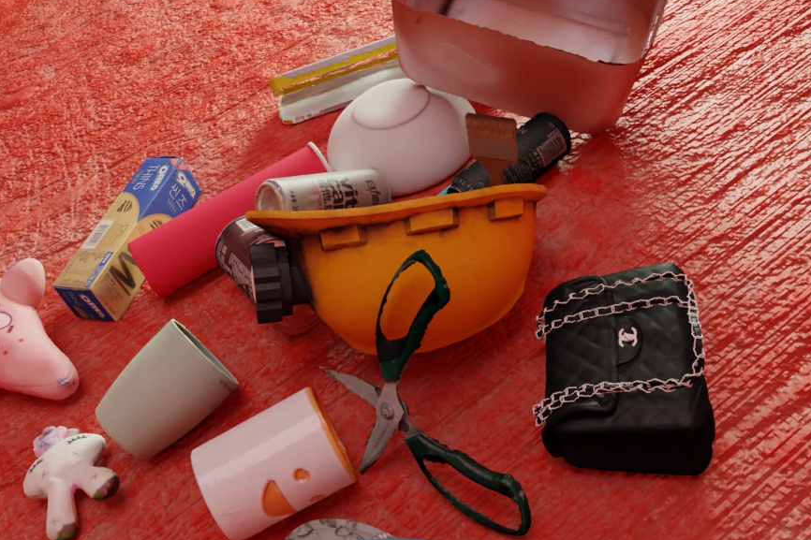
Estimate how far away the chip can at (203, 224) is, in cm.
91.5
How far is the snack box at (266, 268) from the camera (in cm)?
83.8
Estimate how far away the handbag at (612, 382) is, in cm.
63.7
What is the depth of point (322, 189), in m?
0.834
